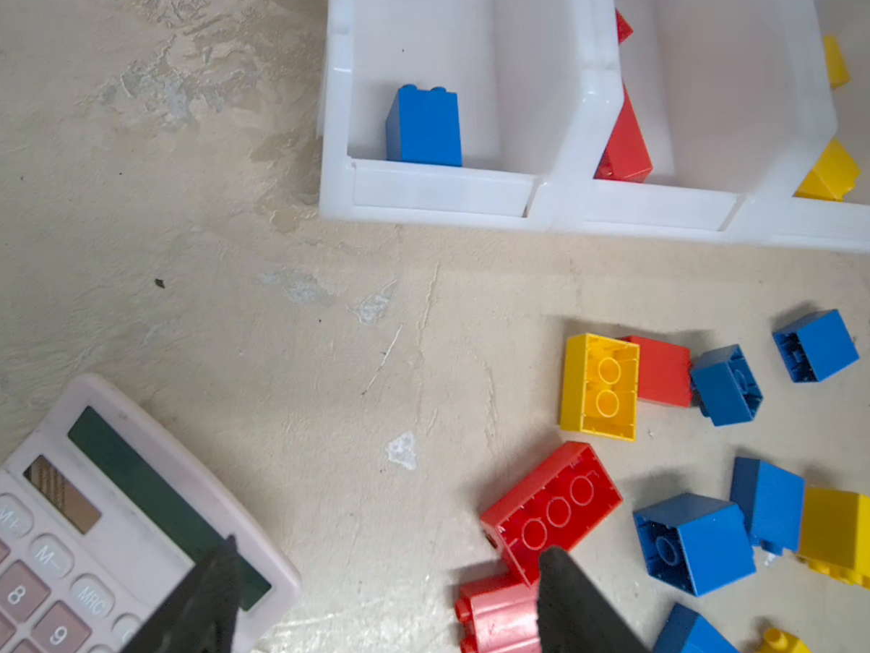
[request] Compared with the blue brick at pixel (816, 345), which side edge of the frame is the yellow brick at pixel (599, 360) farther from, left or right?
[reply] right
[request] If someone who confuses left with right were asked to point at the object on the left here, which would they point at, the red lego at pixel (561, 502) or the blue lego at pixel (696, 544)?
[reply] the blue lego
[request] If the photo were rotated 90 degrees clockwise, would the red lego at pixel (561, 502) appear below or above the blue brick at pixel (816, 345)?
[reply] above
